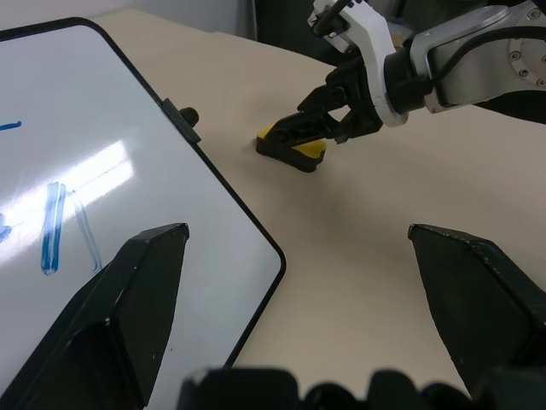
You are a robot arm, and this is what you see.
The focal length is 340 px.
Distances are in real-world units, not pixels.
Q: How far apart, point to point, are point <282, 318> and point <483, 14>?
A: 24 centimetres
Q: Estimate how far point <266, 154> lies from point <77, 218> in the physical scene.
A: 22 centimetres
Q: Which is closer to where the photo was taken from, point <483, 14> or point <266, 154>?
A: point <483, 14>
